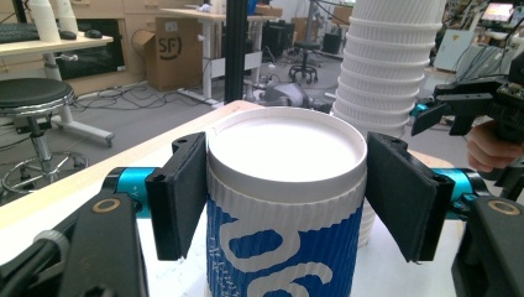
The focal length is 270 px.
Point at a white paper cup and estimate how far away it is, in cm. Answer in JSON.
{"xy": [284, 201], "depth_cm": 7.6}
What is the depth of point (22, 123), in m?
1.732
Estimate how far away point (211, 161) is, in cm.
8.8
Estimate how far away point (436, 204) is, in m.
0.066
